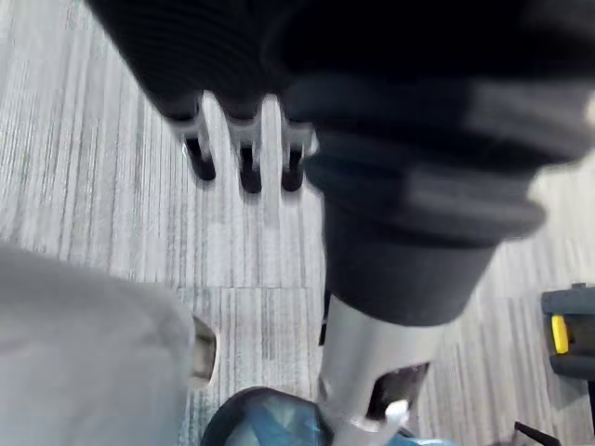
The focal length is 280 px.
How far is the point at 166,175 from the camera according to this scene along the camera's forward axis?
41.1 centimetres

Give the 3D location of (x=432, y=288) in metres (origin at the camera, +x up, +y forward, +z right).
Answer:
(-0.015, 0.073, 0.033)

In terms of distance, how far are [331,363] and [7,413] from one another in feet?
0.66

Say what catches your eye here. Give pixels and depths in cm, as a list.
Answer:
- yellow pedal (560,334): 86.9 cm

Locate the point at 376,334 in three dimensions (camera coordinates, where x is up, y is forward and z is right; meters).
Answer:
(-0.033, 0.090, 0.023)

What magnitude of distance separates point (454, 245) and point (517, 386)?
918mm

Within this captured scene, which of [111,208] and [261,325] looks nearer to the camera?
[111,208]

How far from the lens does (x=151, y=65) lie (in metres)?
0.07

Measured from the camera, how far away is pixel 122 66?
0.41 metres

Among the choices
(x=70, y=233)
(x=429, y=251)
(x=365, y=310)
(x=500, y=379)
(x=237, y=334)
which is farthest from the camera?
(x=500, y=379)

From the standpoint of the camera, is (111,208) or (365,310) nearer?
(365,310)

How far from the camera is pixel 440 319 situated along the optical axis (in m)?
0.08

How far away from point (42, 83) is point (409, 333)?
0.51 metres

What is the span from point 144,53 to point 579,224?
1526 millimetres

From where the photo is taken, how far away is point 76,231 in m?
0.35

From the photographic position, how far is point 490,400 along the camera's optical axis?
0.66 m

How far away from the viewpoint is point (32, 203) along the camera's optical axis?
33.2cm

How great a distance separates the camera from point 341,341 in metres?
0.10
